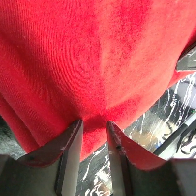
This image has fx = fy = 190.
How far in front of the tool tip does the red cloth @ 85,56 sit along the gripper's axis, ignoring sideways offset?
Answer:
It's 11 mm.
